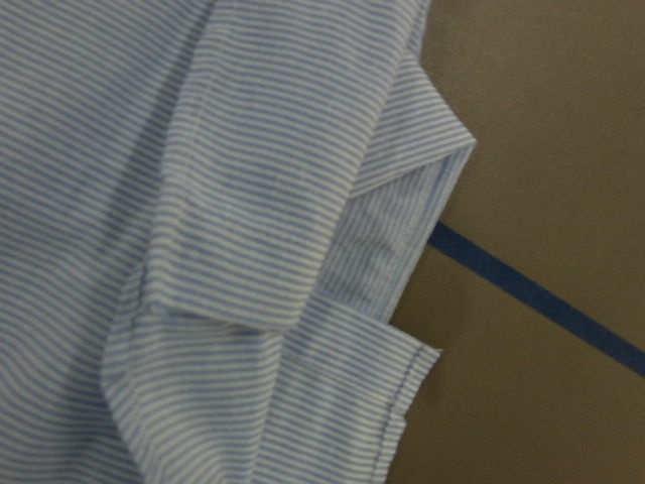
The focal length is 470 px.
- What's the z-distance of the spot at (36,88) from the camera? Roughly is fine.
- 5 in
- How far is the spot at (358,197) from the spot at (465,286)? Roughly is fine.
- 2 in
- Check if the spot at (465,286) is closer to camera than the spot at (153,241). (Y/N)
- N
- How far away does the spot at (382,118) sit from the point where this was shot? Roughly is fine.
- 6 in
